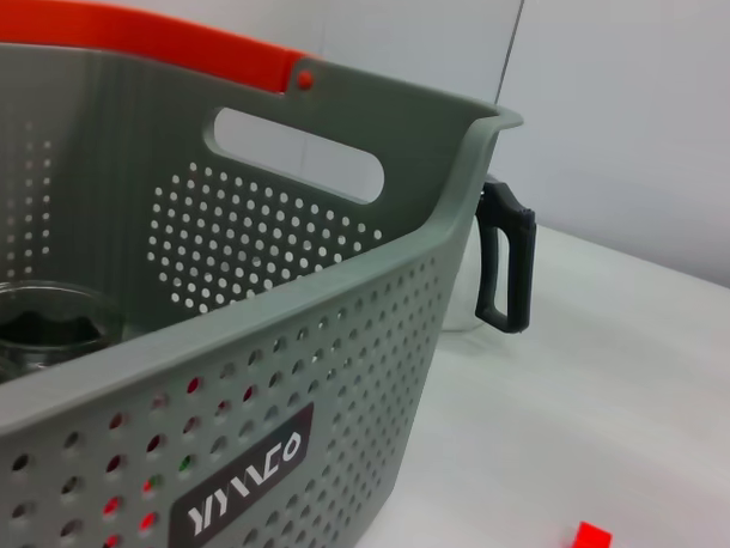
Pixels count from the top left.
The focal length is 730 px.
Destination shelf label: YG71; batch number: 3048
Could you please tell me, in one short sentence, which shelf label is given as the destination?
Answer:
The destination shelf label is YG71.
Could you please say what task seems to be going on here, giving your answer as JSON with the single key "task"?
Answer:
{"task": "possibly putting items into a basket or taking them out"}
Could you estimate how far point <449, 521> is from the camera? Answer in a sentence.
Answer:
The camera is separated from point <449, 521> by 0.358 m.
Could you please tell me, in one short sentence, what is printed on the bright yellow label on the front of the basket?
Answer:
The label is actually dark, not yellow, and it carries light-coloured stylised lettering.
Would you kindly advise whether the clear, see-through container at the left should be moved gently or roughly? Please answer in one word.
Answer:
Gently
